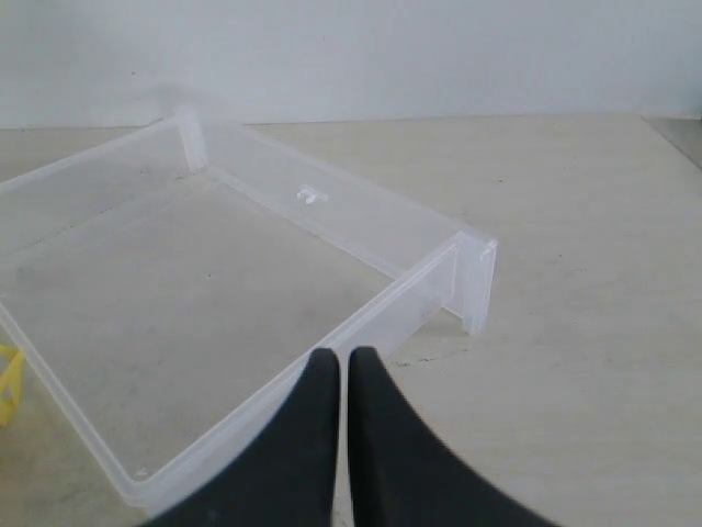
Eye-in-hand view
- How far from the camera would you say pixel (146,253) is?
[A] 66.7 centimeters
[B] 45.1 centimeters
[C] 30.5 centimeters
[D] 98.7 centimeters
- [B] 45.1 centimeters
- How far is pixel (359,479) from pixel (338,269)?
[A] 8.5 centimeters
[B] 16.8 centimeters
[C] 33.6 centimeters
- [C] 33.6 centimeters
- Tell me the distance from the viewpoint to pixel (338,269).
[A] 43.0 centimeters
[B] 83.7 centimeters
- [A] 43.0 centimeters
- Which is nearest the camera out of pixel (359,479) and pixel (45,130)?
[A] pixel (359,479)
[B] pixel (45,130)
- [A] pixel (359,479)
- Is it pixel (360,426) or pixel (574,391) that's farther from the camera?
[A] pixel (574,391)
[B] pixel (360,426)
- [A] pixel (574,391)
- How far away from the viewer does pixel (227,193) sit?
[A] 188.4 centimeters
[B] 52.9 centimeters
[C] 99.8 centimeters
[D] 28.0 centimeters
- [B] 52.9 centimeters
